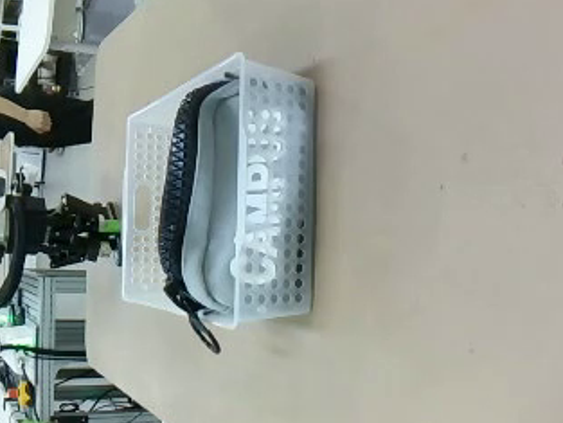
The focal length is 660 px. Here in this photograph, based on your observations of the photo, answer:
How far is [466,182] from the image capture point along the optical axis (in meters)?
0.40

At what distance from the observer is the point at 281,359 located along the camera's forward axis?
65.9cm

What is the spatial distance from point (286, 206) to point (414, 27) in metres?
0.17

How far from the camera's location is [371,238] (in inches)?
19.86

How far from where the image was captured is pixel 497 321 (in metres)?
0.38

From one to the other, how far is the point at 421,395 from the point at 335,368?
0.13 m

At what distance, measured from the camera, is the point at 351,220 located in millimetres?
527

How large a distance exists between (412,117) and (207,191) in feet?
0.59

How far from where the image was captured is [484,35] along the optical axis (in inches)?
14.90

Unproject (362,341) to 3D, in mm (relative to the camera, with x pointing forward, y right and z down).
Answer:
(520, 67, 103)

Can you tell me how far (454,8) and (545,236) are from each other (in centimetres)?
15.8

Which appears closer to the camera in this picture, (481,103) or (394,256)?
(481,103)

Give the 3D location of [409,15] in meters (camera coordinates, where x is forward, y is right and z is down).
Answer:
(0.447, 0.093, -0.138)

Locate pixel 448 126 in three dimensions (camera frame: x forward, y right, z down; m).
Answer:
(0.415, 0.109, -0.055)

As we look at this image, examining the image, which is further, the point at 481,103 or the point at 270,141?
the point at 270,141

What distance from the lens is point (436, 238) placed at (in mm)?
432

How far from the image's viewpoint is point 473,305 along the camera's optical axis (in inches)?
15.60

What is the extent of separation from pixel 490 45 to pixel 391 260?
176 mm

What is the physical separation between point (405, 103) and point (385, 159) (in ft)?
0.15

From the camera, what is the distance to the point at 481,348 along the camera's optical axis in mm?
389
